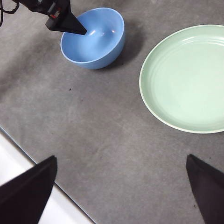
If the end effector wanted to touch the blue bowl at (94, 37), how should it shift along each of its own axes? Use a full sentence.
Seen from the gripper's frame, the fingertips reach the blue bowl at (94, 37) by moving 6.1 cm left, 5.5 cm up and 38.9 cm forward.

